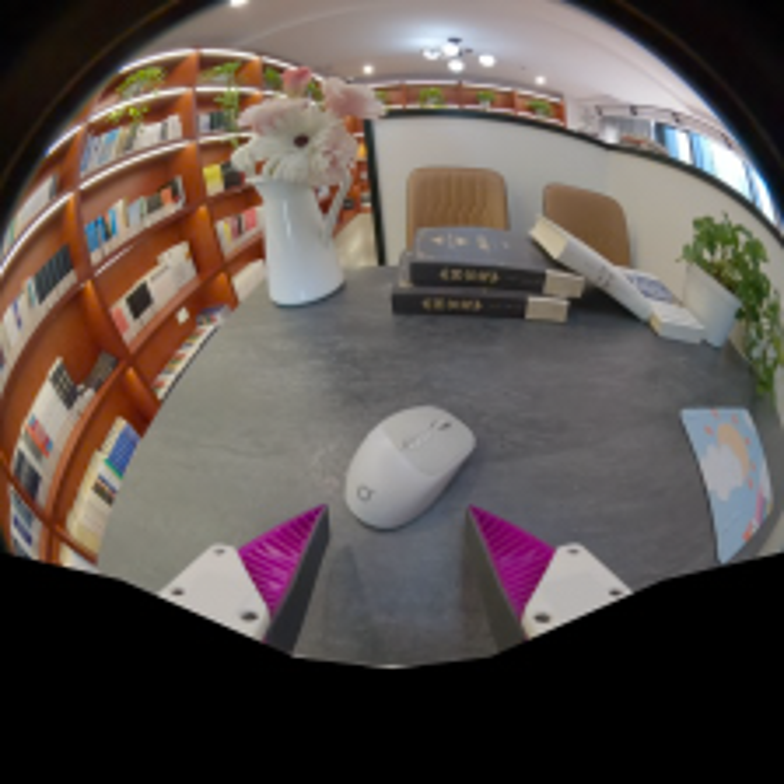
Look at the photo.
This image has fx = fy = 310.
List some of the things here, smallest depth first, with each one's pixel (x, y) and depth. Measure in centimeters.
1. white computer mouse: [411, 456], 19.5 cm
2. white book: [568, 250], 31.5 cm
3. thick black book: [442, 257], 36.1 cm
4. thick black book: [407, 299], 37.5 cm
5. white pitcher vase: [302, 264], 40.5 cm
6. brown chair: [600, 222], 76.5 cm
7. brown chair: [435, 197], 103.7 cm

